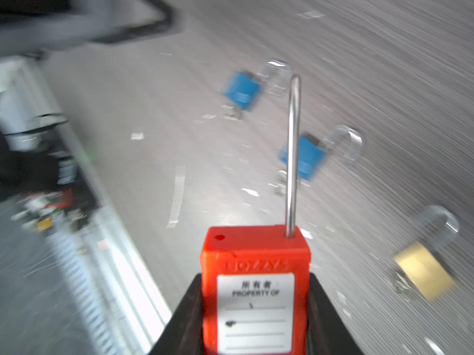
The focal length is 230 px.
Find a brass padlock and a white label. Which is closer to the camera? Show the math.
Brass padlock: at (424, 274), depth ≈ 19.7 cm
White label: at (254, 297), depth ≈ 7.7 cm
Depths: 7.7 < 19.7
Answer: white label
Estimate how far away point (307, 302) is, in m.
0.08
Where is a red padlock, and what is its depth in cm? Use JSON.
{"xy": [254, 260], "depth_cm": 7.8}
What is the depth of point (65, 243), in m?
0.37
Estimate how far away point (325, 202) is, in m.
0.24
